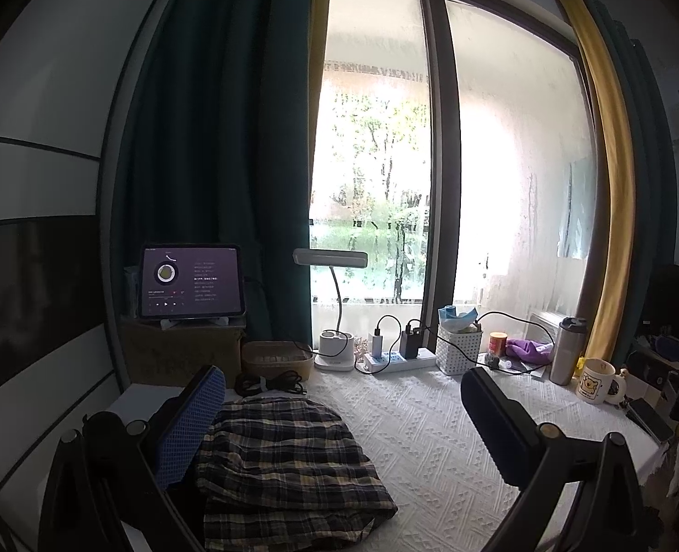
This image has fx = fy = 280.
Prompt: Camera distance of the steel tumbler at (570, 352)? Use centimeters. No need to be exact. Say it as you would aloud.
Response: Fifty centimetres

Prompt: Out of the desk lamp at (334, 348) and the plaid pants at (282, 471), which one is the farther away?
Response: The desk lamp

Prompt: Camera-to-white textured cloth at (428, 444) range? Use centimeters. No need to be exact. Say it as you would aloud.
Response: Forty centimetres

Prompt: Which of these is closer to the viewer: the tablet at (193, 281) or the power strip at (398, 359)?
Response: The tablet

Prompt: Looking at this photo, what's the depth of the white basket at (458, 348)? Use centimeters. No need to be exact. Say it as you would aloud.
Response: Sixty-four centimetres

Prompt: Where along the depth axis is pixel (155, 102), counting from the camera? Use centimeters. No need to be exact. Say it as you would aloud.
Response: Forty-eight centimetres

Prompt: How far off is the power strip at (398, 359) from the tablet at (193, 281)? Use centimeters. No need to be exact. Say it as you would aloud.
Response: Fifty-three centimetres

Prompt: Pixel (246, 246) vs pixel (168, 408): is the first one farther from the camera? (yes/no)
Response: Yes

